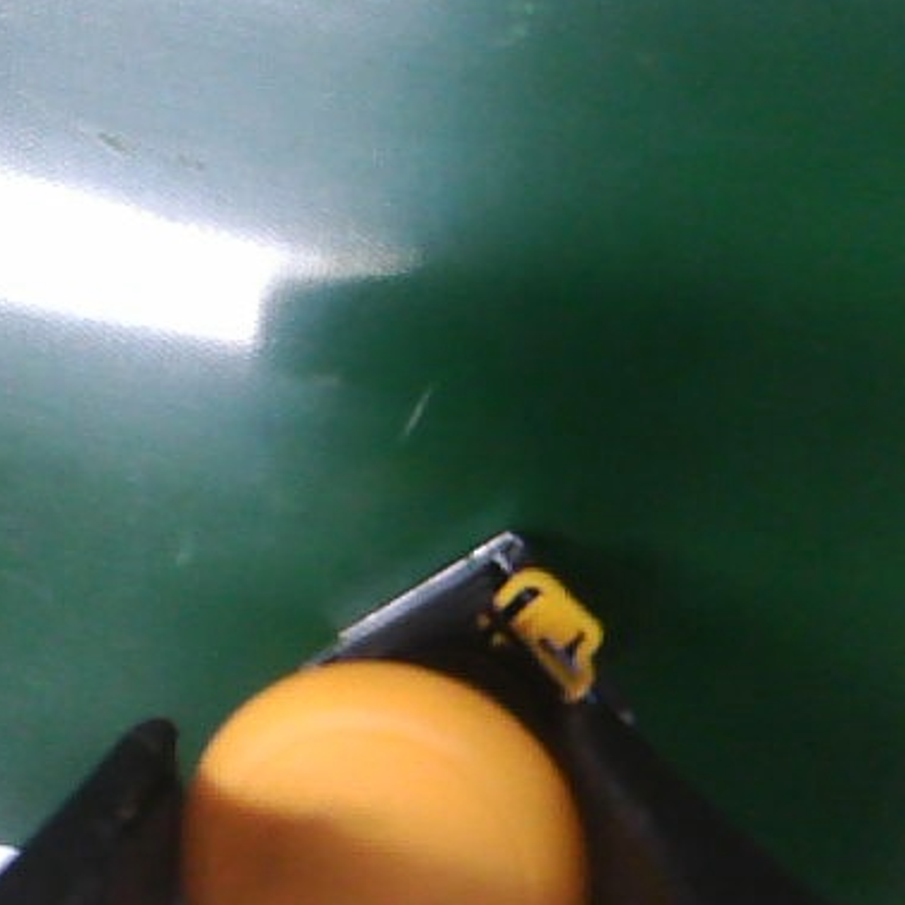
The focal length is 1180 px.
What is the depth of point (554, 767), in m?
0.10
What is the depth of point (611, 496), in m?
0.17
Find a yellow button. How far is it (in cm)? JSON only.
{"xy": [384, 846], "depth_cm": 9.8}
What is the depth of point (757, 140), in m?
0.17
